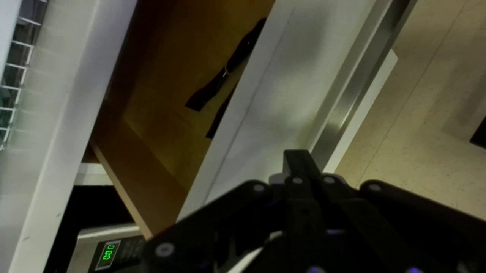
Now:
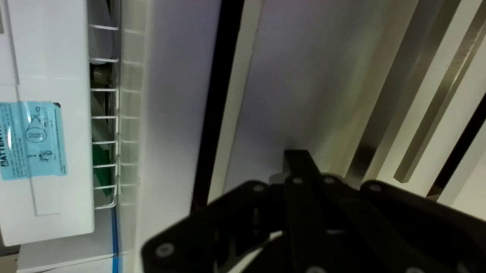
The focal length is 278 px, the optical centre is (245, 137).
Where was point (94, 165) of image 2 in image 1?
out of view
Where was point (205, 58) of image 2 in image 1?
[122, 28]
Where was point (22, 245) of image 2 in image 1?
out of view
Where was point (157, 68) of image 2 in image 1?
[95, 25]
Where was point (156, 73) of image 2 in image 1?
[93, 28]
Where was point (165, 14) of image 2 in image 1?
[105, 0]
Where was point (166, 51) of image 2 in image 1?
[101, 18]
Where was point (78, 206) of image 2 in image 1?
out of view
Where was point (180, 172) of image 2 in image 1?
[94, 91]
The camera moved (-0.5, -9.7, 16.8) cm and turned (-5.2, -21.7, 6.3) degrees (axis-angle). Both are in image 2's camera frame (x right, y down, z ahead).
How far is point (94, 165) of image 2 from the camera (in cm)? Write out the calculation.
Match in image 1: out of view, so can't triangulate
Estimated depth ≈ 37.1 cm
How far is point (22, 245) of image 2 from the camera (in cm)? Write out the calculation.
Match in image 1: out of view, so can't triangulate
Estimated depth ≈ 40.1 cm
